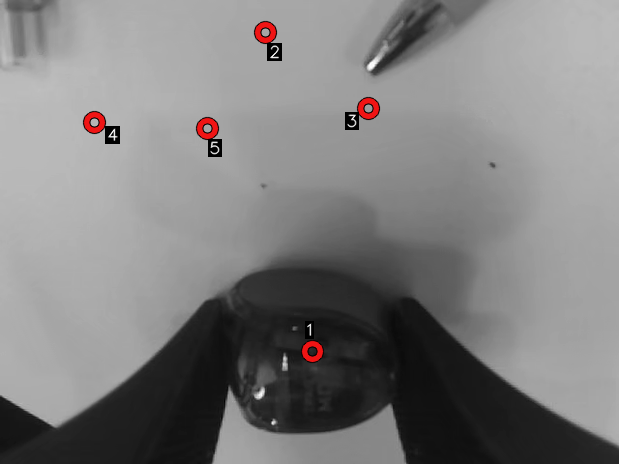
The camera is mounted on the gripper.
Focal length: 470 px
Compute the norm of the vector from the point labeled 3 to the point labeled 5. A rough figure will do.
Around 0.03 metres.
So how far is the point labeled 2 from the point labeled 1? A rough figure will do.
Around 0.07 metres.
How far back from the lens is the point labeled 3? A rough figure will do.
Around 0.10 metres.
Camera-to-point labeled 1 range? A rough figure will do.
Around 0.10 metres.
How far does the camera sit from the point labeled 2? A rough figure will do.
Around 0.09 metres.
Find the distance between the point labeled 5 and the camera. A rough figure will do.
Around 0.10 metres.
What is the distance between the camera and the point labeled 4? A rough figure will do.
Around 0.10 metres.
